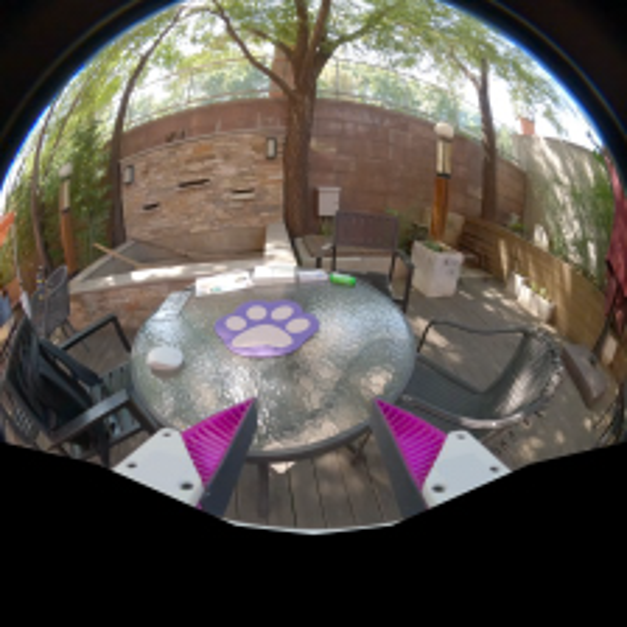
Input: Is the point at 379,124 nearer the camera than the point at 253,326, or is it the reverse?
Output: point at 253,326
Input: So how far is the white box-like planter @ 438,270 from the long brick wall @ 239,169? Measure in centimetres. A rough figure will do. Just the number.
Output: 281
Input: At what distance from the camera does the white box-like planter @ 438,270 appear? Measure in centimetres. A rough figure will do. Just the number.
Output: 231
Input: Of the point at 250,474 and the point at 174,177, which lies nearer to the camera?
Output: point at 250,474
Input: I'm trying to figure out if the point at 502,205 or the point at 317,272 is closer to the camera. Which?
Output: point at 317,272
